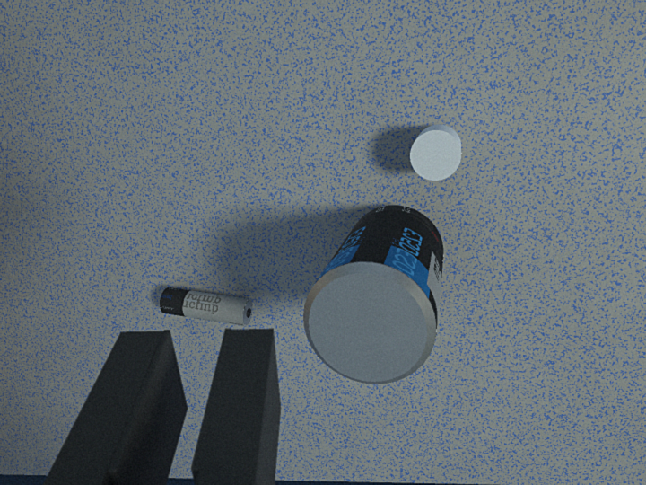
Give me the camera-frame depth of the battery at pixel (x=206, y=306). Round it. 39 cm.
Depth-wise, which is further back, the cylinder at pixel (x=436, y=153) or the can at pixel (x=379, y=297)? It would be the cylinder.
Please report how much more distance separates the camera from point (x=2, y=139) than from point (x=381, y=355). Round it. Just about 16 cm.
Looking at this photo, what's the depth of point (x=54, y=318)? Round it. Around 46 cm.
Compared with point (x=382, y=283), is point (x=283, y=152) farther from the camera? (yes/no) Yes
